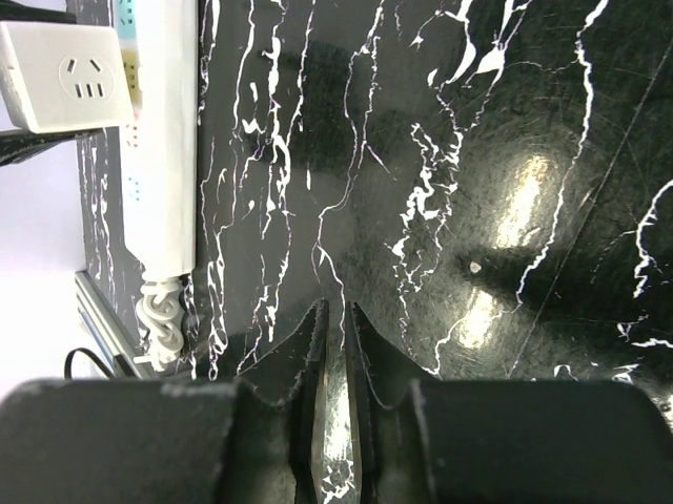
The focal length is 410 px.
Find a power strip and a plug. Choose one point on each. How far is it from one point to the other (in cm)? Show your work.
Power strip: at (158, 32), depth ≈ 25.9 cm
Plug: at (61, 70), depth ≈ 24.3 cm
Gap in the image plane ≈ 6.0 cm
Depth gap = 25.9 - 24.3 = 1.6 cm
Distance = sqrt(gap in the image plane^2 + depth gap^2) = sqrt(6.0^2 + 1.6^2) = 6.2 cm
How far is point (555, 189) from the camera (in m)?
0.13
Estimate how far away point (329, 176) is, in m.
0.21
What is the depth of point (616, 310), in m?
0.13
